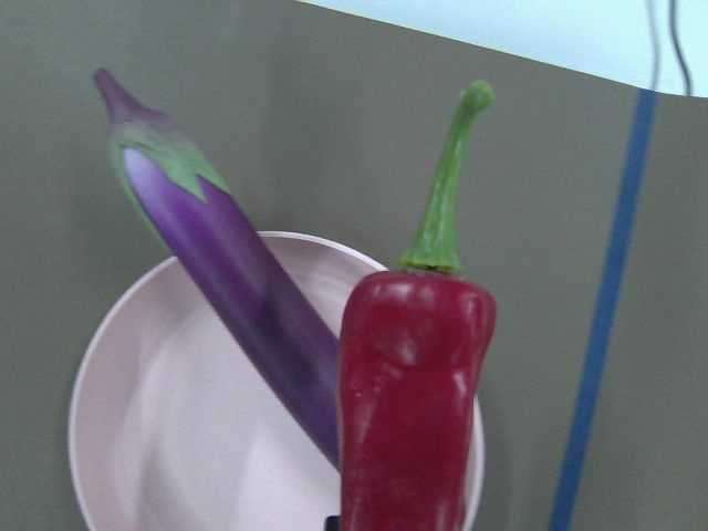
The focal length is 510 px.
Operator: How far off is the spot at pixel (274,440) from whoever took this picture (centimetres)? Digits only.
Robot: 26.7
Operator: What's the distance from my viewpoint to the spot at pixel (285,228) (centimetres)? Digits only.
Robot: 28.1
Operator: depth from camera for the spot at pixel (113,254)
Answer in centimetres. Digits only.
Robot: 28.5
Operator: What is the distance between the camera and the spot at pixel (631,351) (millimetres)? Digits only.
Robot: 271
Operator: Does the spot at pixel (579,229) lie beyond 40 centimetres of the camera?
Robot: no
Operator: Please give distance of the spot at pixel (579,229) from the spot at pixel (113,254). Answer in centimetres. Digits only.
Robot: 25.5
